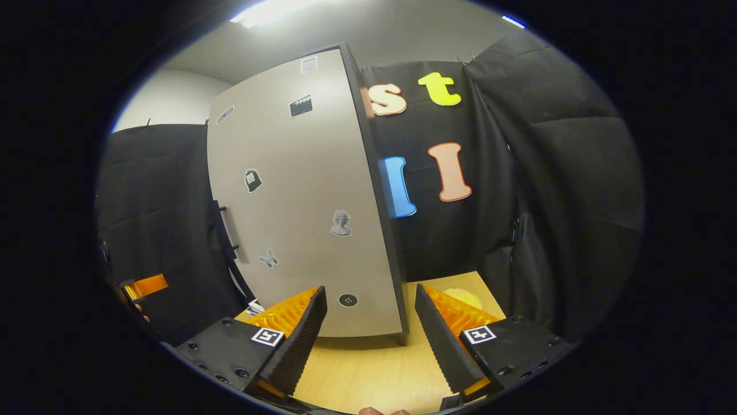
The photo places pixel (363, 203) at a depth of 33.6 cm.
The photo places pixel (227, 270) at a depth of 75.0 cm.
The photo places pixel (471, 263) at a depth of 87.7 cm.
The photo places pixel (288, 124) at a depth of 29.8 cm.
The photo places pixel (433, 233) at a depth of 87.3 cm.
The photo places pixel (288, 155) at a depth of 31.1 cm.
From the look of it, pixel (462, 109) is 72.8 cm from the camera.
